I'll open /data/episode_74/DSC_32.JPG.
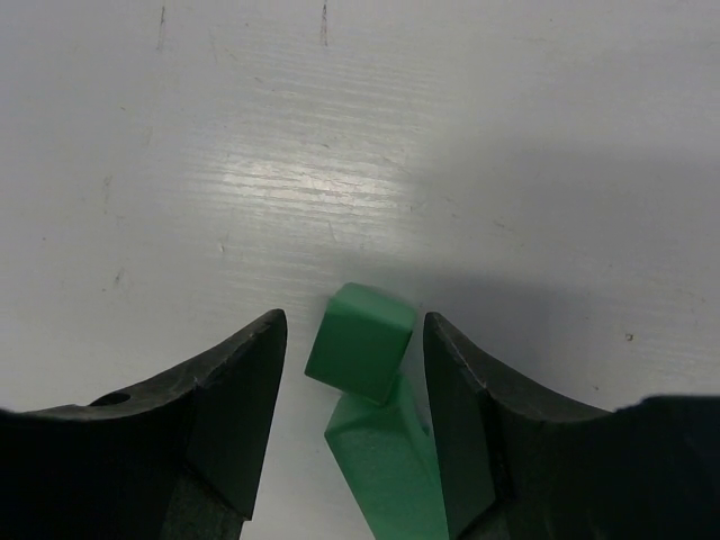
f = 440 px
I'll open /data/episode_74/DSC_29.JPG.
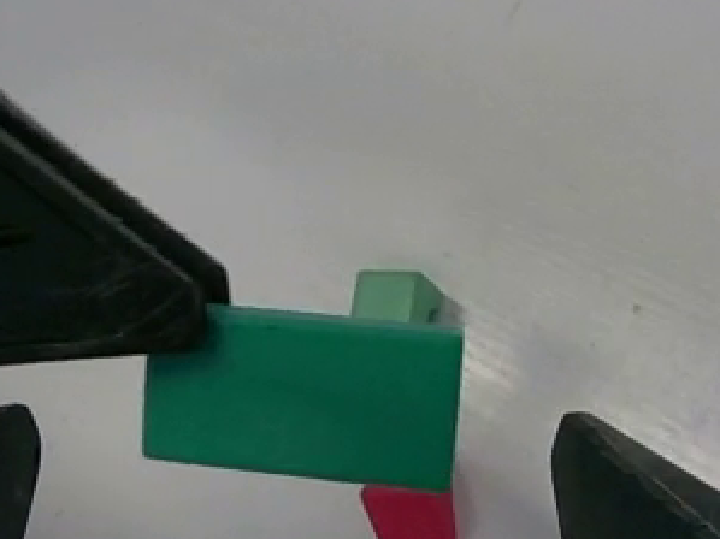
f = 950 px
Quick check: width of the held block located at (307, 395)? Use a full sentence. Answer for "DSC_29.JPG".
A gripper closing on the held block located at (307, 395) needs an opening of about 3.1 cm.

